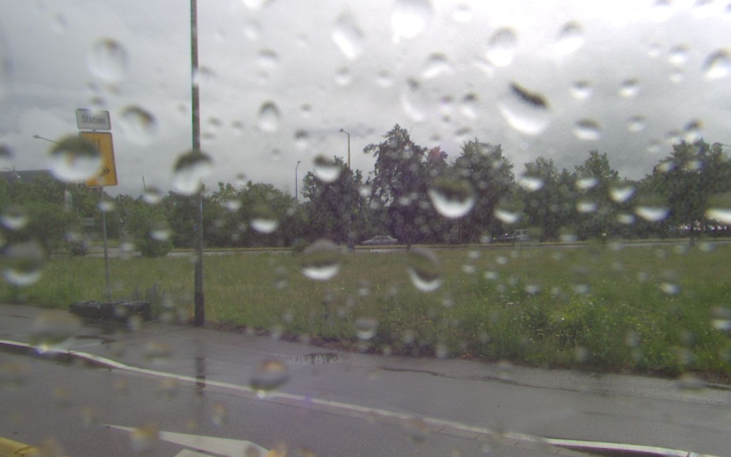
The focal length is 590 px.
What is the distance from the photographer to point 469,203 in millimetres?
75332

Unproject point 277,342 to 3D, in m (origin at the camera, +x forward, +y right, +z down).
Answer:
(8.31, -1.25, 1.55)

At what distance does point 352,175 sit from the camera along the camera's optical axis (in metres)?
73.9

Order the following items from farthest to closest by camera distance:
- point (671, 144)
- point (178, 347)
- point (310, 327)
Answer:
point (671, 144) > point (310, 327) > point (178, 347)

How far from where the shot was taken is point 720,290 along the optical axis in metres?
12.2

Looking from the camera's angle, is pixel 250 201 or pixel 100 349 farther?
pixel 250 201

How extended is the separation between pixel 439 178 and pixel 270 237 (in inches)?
1374

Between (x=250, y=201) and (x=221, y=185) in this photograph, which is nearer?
(x=250, y=201)

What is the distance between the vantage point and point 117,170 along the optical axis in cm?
1035

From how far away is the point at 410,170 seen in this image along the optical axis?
4826 cm

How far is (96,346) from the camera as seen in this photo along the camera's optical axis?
310 inches

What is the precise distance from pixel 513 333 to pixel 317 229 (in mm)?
72020

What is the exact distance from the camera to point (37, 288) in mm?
13998

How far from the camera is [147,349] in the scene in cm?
787

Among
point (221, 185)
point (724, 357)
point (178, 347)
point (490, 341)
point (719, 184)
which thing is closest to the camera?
point (724, 357)

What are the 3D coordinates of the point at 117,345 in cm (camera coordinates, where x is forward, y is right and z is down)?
(796, -338, 153)

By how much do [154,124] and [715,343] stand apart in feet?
29.5

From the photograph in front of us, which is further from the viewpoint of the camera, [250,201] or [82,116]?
[250,201]

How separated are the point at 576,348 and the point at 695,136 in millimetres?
58387

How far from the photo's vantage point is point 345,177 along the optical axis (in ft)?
234

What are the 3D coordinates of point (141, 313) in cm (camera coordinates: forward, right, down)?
(968, -370, 135)

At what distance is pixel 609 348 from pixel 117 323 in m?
7.60

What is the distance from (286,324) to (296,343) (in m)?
0.88
